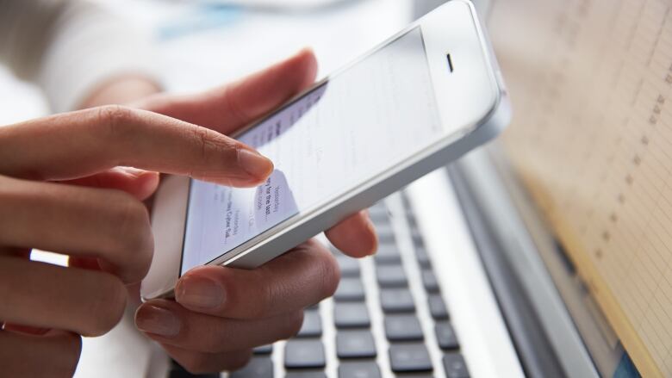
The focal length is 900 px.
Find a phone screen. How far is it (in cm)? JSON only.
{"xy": [322, 148], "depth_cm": 27.6}
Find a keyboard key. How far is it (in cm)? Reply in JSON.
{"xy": [409, 357], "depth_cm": 28.2}
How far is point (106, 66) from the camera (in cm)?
40.6
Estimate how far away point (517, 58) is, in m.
0.351
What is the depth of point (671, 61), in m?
0.243
